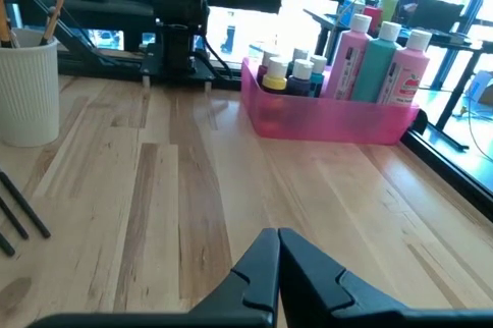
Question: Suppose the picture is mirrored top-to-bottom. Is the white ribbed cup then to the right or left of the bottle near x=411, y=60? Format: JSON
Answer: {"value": "left"}

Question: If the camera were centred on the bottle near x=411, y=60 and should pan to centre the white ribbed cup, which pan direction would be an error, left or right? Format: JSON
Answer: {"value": "right"}

